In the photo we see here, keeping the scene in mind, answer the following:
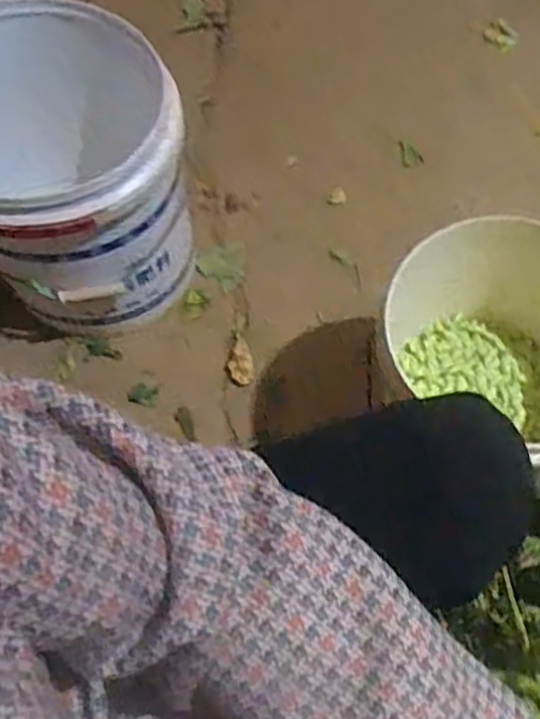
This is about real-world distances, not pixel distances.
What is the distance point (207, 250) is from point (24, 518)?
73.3 centimetres

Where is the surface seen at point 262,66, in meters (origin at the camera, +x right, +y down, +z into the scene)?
(0.001, -0.419, 1.144)

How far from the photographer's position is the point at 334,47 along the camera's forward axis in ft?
3.691

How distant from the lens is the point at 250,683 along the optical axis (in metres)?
0.333

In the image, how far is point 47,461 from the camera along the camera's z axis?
0.914 feet

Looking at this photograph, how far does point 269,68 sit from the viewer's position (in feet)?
3.743

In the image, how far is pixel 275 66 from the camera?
114.1 cm

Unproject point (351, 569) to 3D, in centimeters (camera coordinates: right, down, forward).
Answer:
(4.1, 10.7, 35.5)

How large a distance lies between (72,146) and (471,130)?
0.554m

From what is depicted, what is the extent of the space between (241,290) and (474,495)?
0.573m

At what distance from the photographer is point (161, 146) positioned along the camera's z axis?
76.2 cm

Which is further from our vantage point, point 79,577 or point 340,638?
point 340,638

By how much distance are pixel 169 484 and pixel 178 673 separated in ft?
0.300

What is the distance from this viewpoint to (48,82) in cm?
84.3

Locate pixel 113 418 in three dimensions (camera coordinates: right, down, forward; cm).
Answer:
(-6.5, 2.8, 33.1)

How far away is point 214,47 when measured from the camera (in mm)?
1153

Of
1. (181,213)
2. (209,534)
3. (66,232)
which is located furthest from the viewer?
(181,213)

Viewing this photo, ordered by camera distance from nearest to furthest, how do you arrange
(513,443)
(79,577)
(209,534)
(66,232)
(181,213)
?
(79,577) < (209,534) < (513,443) < (66,232) < (181,213)

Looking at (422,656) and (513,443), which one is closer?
(422,656)

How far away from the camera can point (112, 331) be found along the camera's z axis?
0.924m

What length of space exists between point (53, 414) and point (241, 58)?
934 millimetres

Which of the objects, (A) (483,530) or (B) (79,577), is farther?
(A) (483,530)

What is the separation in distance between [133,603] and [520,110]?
0.994 meters
